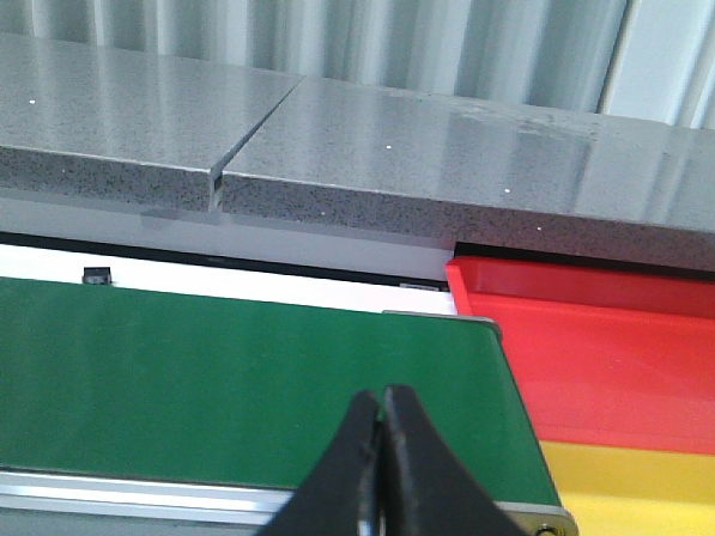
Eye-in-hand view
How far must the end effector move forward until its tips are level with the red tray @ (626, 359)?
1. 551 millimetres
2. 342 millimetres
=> 2.
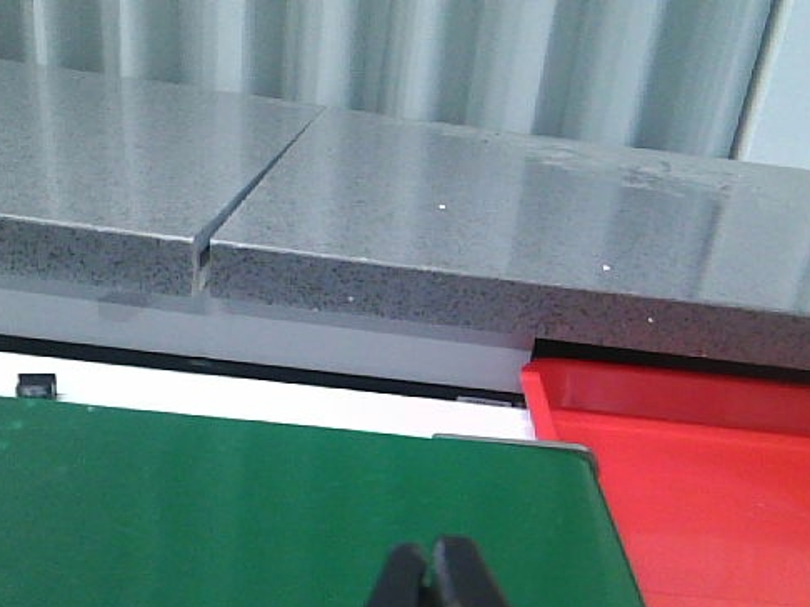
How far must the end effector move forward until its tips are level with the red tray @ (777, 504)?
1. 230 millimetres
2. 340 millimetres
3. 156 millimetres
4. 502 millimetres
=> 2.
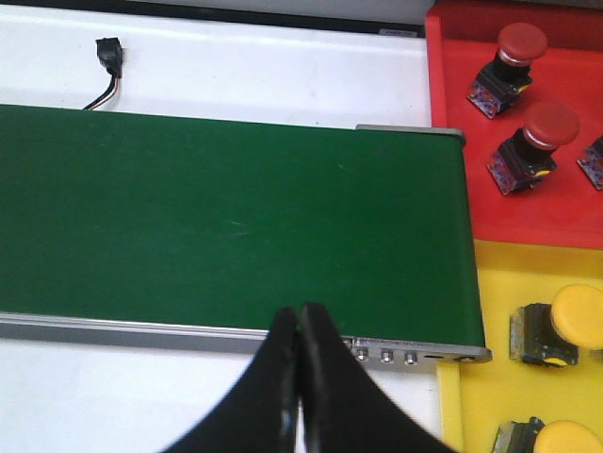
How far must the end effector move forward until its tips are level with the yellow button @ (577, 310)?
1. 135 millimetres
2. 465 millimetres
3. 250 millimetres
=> 1.
